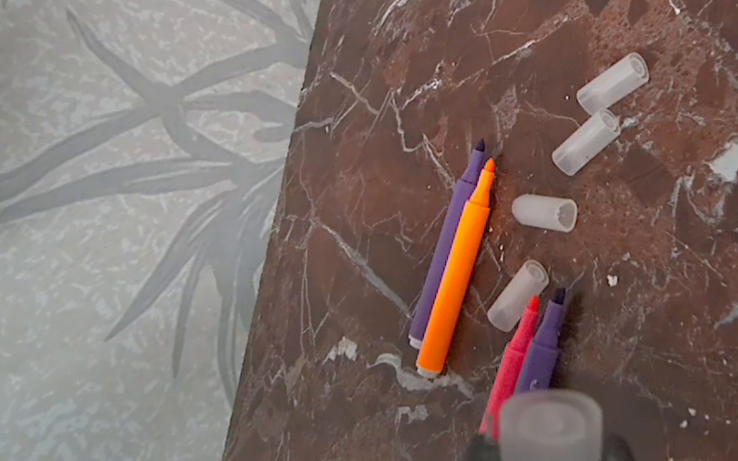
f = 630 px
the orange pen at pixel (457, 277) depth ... 38.0 cm
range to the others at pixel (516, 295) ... 32.8 cm
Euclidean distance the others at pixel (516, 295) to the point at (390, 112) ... 23.8 cm
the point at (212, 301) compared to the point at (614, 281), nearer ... the point at (614, 281)
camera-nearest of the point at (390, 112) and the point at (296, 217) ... the point at (390, 112)
